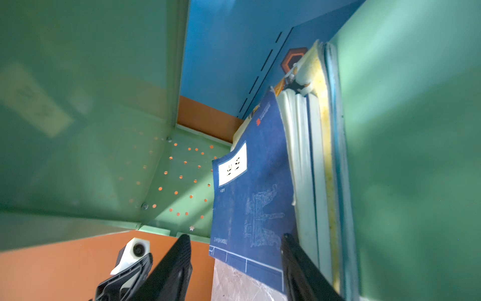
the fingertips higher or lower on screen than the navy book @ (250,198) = lower
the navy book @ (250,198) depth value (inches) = 6.3
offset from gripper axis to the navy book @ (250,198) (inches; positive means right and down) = [+0.6, +1.0]
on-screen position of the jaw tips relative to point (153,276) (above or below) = above
